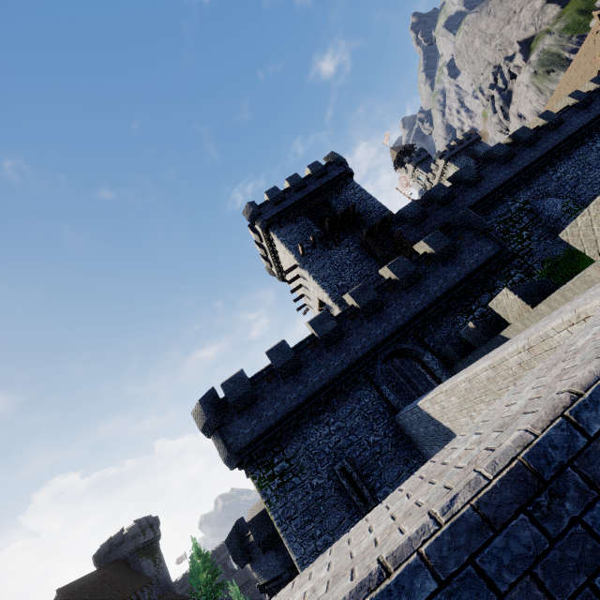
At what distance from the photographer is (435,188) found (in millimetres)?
24219

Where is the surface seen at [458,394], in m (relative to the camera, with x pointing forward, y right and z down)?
(7.09, 3.76, 2.23)

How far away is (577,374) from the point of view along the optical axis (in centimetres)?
148

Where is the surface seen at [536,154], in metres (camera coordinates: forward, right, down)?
(25.16, 19.85, -12.22)

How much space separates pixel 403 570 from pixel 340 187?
30551 millimetres

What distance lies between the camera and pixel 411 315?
17.5 meters

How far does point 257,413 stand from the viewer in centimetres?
1611

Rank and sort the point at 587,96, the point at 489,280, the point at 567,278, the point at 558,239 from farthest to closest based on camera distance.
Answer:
the point at 587,96, the point at 558,239, the point at 489,280, the point at 567,278

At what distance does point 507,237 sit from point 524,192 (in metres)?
4.95

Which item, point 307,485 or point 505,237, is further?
point 505,237

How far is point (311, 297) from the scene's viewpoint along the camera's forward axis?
29766mm

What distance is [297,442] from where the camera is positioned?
51.5 ft

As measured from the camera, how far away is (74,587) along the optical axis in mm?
39281

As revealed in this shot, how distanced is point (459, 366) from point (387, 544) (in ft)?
50.9

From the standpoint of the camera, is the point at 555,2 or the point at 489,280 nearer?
the point at 489,280

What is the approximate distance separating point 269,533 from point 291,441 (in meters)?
5.95

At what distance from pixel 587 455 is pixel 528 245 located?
26.5m

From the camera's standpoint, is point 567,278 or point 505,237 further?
point 505,237

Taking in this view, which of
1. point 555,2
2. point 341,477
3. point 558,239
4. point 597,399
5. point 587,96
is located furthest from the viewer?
point 555,2

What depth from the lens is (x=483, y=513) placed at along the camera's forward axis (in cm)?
119

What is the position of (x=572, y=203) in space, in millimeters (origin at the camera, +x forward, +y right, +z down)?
(21641, 19646, -6932)

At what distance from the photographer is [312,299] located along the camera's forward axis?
2992 cm

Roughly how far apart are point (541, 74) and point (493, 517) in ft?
341
